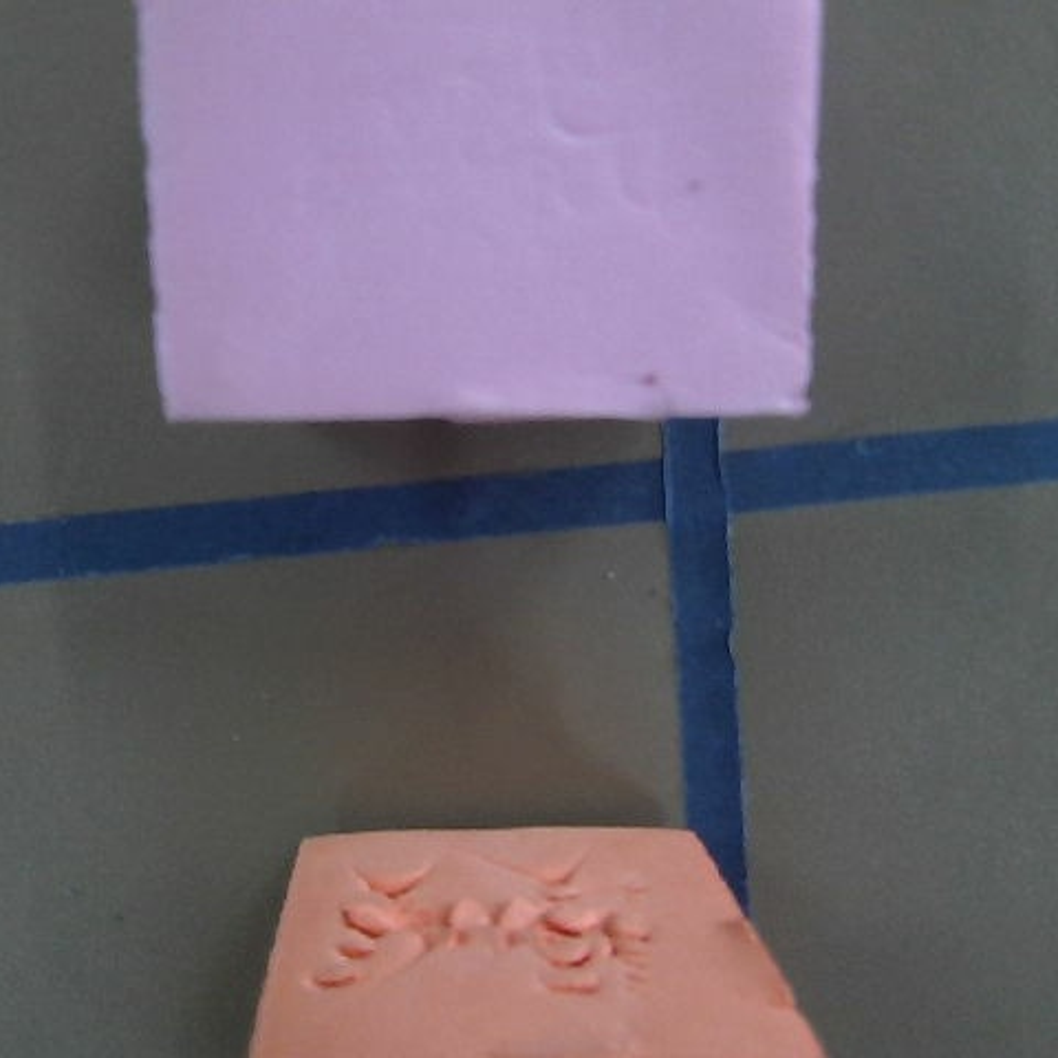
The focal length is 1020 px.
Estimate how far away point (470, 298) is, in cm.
9.6
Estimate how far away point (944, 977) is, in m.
0.17
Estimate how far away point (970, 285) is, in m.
0.16
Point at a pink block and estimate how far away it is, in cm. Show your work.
Pixel: (483, 199)
Edge pixels: (150, 210), (814, 210)
Size in the image = 814 − 150 = 664 px
Real size ≈ 6.2 cm
Distance from the camera = focal length × real size / size in the image = 1020 × 6.2 / 664 = 9.5 cm
